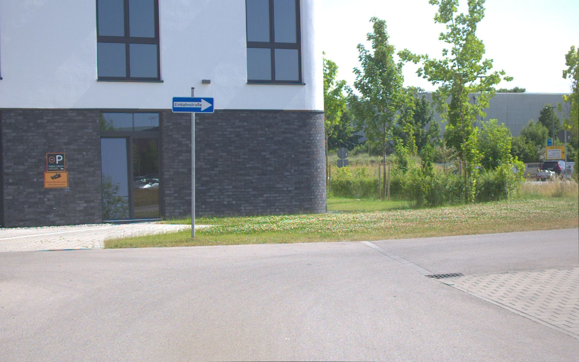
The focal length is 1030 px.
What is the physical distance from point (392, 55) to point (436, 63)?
6083mm

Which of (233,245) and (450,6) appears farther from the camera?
(450,6)

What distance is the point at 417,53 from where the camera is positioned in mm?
32121

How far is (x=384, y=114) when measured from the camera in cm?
3734

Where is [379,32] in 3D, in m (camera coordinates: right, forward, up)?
(3.37, 37.89, 5.27)

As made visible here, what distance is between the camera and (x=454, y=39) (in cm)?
3160

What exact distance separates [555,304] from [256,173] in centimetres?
1699

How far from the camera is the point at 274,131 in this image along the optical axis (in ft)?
92.0

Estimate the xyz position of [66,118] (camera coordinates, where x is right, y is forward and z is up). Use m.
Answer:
(-5.49, 25.68, 1.45)

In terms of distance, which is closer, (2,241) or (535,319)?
(535,319)

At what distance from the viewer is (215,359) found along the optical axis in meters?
8.22

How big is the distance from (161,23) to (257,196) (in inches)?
205

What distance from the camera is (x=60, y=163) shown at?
25.6 m

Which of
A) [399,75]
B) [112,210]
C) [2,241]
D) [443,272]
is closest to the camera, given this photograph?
[443,272]

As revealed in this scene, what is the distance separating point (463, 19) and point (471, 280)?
18.8 meters

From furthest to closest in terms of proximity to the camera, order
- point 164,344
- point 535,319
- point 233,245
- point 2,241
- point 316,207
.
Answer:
point 316,207 > point 2,241 > point 233,245 > point 535,319 > point 164,344

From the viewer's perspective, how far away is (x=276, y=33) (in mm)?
28577

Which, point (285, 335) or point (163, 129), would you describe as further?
point (163, 129)

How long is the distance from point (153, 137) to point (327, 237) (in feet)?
26.8

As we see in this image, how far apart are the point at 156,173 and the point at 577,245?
1278 cm

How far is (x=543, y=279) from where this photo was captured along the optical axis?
13.7m

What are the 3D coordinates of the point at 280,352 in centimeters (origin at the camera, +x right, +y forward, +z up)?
(-6, 854, -144)

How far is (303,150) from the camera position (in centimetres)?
2843
